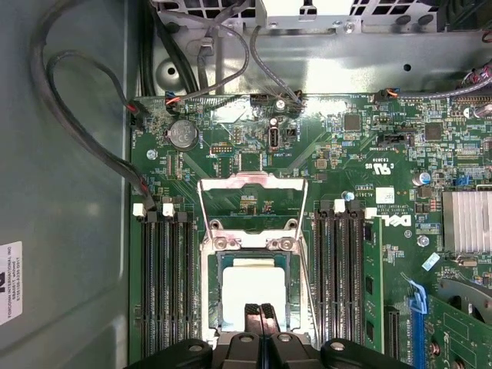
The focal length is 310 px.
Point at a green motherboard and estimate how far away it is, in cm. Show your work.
Position in the image: (356, 171)
Endpoints: (310, 336), (312, 95)
Span in pixels = √((312 − 310)² + (336 − 95)²) = 241 px
Physical span ≈ 17.2 cm
Distance = focal length × physical span / span in pixels = 310 × 17.2 / 241 = 22.1 cm
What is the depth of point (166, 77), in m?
0.241
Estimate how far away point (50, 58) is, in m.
0.136
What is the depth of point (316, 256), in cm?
21.3
